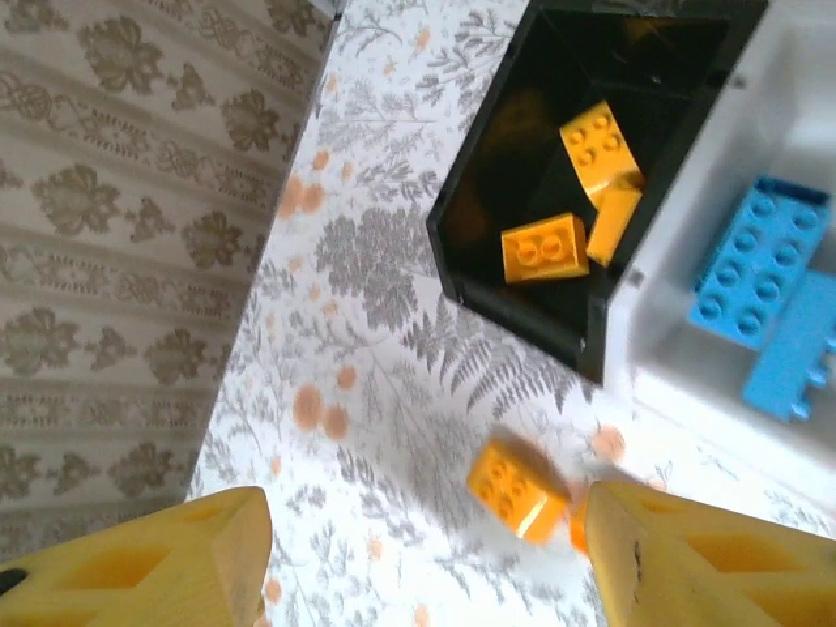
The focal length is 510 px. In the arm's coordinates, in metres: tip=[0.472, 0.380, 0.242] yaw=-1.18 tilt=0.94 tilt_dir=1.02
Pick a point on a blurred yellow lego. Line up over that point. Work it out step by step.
Blurred yellow lego: at (516, 486)
Spot straight below the gripper: (695, 468)
Offset right in the picture: about -0.094 m
Offset up in the picture: about -0.009 m
Picture right, in the arm's axes = (cos(yaw), sin(yaw)) = (cos(-1.18), sin(-1.18)) = (0.381, -0.925)
Picture up, in the arm's axes = (-sin(yaw), cos(yaw)) = (0.925, 0.381)
Move = offset right * picture right + offset up * picture up = -0.094 * (0.381, -0.925) + (-0.009) * (0.925, 0.381) = (-0.044, 0.084) m
Goal = tip + move = (0.472, 0.380) + (-0.044, 0.084) = (0.428, 0.464) m
Length of the move = sqrt((-0.044)^2 + 0.084^2) = 0.095 m
Lined up before moving (within 0.02 m)? 0.095 >= 0.02, so no
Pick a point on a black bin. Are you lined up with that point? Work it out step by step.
Black bin: at (523, 314)
Spot straight below the gripper: (695, 468)
Offset right in the picture: about -0.069 m
Offset up in the picture: about 0.087 m
Picture right, in the arm's axes = (cos(yaw), sin(yaw)) = (cos(-1.18), sin(-1.18)) = (0.381, -0.925)
Picture up, in the arm's axes = (-sin(yaw), cos(yaw)) = (0.925, 0.381)
Move = offset right * picture right + offset up * picture up = -0.069 * (0.381, -0.925) + 0.087 * (0.925, 0.381) = (0.054, 0.097) m
Goal = tip + move = (0.472, 0.380) + (0.054, 0.097) = (0.526, 0.477) m
Length of the move = sqrt(0.054^2 + 0.097^2) = 0.111 m
Lined up (within 0.02 m)? 0.111 >= 0.02, so no
